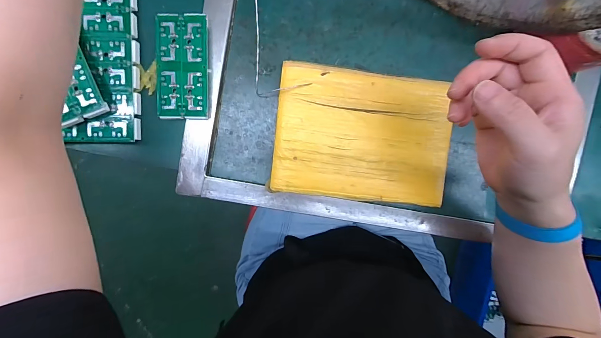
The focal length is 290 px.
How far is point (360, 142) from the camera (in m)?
0.314
